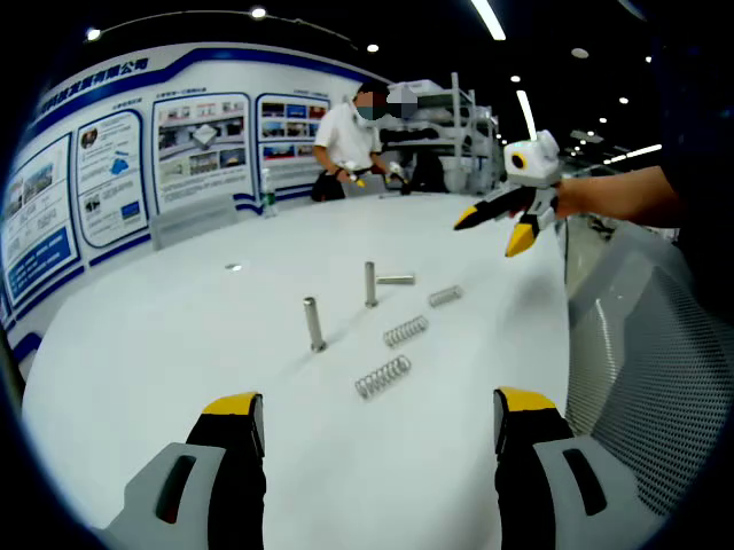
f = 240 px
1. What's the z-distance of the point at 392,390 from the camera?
18.9 cm
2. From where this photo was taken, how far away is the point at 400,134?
214.6 cm
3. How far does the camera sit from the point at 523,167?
25.9 cm
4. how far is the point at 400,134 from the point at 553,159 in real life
233.3 cm
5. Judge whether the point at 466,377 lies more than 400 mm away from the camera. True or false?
False
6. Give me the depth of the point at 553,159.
23.1 cm
